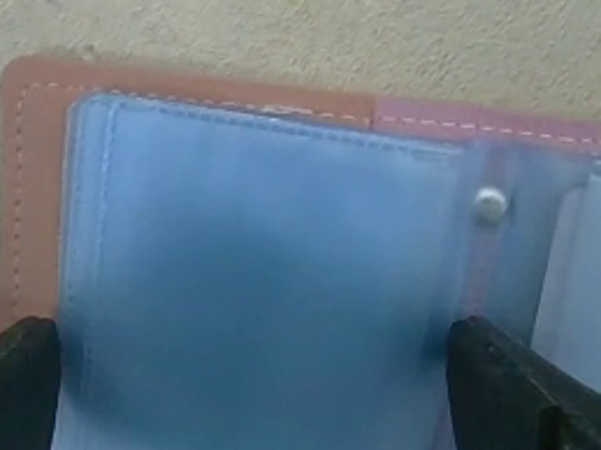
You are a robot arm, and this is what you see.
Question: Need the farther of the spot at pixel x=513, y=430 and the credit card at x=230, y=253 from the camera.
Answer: The credit card at x=230, y=253.

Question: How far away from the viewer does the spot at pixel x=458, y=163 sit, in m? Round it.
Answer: 0.15 m.

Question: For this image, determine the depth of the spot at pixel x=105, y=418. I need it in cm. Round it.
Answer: 16 cm.

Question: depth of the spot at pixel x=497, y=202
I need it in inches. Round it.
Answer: 6 in.

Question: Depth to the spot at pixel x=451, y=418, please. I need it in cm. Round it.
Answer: 15 cm.

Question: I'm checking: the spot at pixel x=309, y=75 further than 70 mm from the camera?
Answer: Yes.

